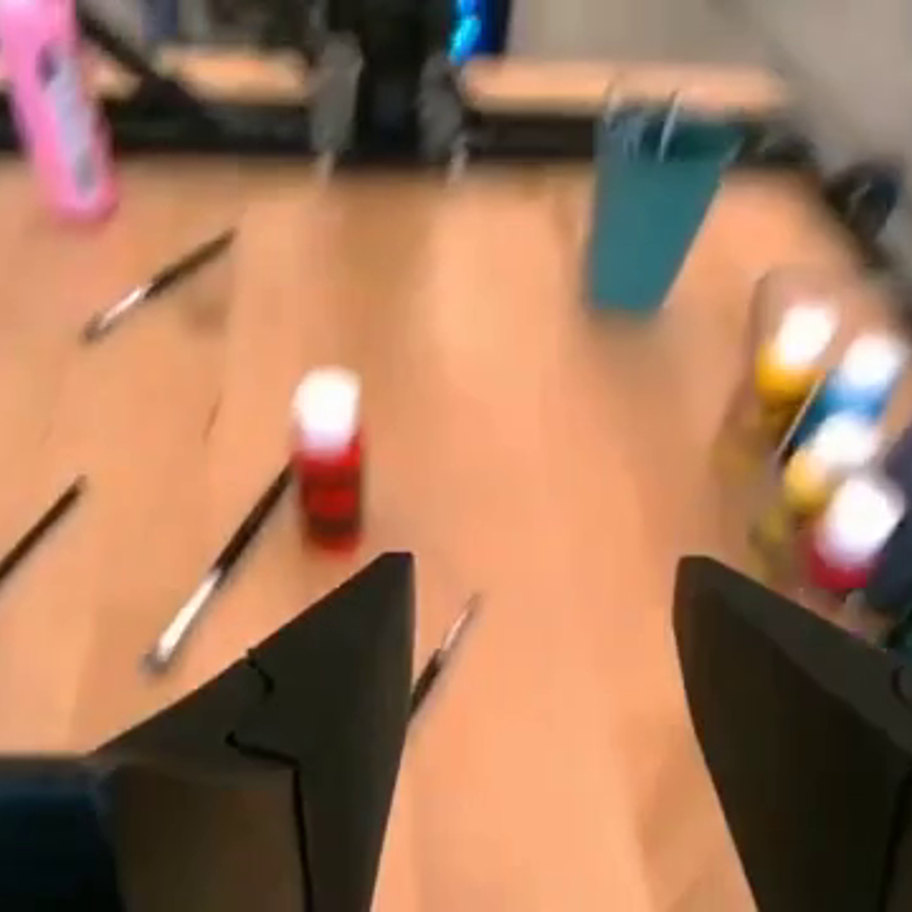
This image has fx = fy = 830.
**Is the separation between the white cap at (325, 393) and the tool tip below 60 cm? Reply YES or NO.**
YES

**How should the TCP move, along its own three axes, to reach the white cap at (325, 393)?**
left by 7.8 cm, down by 4.9 cm, forward by 25.2 cm

